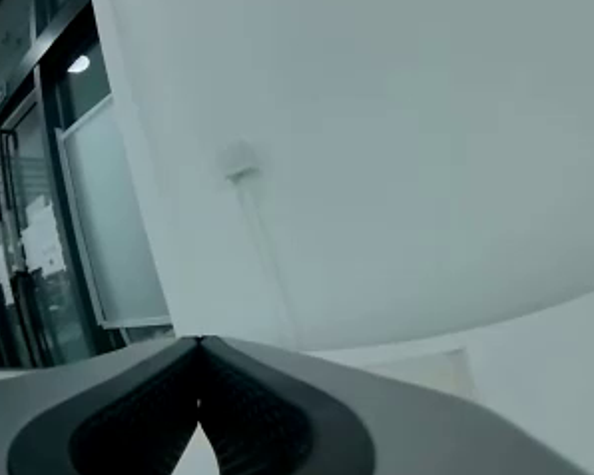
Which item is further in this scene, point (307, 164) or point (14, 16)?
point (14, 16)

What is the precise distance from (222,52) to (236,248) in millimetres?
543

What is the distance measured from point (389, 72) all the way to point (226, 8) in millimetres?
490

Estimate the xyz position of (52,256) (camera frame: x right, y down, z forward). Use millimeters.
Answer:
(-1504, 170, 1506)

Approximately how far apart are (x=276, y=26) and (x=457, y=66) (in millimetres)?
443

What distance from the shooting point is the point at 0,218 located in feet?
5.31

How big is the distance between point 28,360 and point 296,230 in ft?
8.02

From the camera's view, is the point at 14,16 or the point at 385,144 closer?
the point at 385,144

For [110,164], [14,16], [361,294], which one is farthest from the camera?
[14,16]

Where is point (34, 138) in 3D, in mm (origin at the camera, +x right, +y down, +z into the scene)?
(-1771, -653, 1489)

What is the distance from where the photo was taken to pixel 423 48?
1.966 ft

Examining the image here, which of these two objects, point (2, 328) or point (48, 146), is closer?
point (48, 146)

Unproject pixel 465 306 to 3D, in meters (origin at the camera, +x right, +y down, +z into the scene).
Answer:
(0.368, 0.152, 0.660)

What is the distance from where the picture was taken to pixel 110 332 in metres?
1.45

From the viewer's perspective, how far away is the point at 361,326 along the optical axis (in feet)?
2.40

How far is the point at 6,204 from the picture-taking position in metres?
1.59

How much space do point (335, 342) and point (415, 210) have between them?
35.5 centimetres

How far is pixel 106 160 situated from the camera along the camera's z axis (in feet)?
4.30

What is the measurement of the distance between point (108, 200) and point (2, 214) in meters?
1.29

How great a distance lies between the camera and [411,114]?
24.96 inches

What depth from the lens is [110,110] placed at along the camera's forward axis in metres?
1.27

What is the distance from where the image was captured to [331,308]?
0.74 meters

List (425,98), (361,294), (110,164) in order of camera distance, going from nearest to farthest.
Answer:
1. (425,98)
2. (361,294)
3. (110,164)
